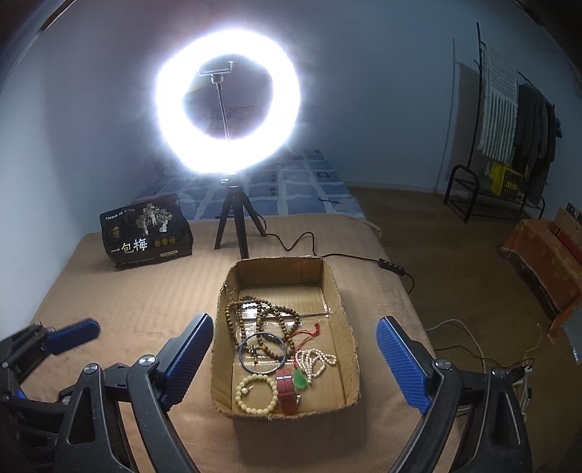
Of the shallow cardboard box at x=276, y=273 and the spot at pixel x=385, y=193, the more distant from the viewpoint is the spot at pixel x=385, y=193.
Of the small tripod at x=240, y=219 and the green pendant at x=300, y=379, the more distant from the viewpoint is the small tripod.
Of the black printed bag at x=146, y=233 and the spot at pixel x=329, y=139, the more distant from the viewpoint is the spot at pixel x=329, y=139.
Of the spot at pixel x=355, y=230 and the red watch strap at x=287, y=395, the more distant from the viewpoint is the spot at pixel x=355, y=230.
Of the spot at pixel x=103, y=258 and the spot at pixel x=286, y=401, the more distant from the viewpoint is the spot at pixel x=103, y=258.
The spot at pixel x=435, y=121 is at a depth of 1367 mm.
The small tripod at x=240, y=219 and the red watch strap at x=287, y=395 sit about 343 mm from each other.
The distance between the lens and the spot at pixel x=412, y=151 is 1567 mm.
